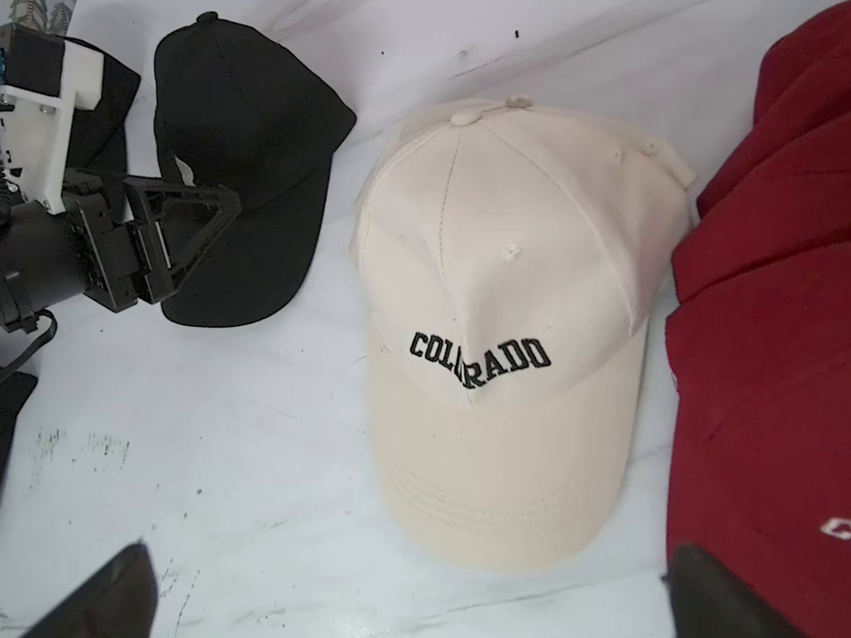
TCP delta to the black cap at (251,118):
4.6 in left, then 0.6 in up, then 12.9 in forward
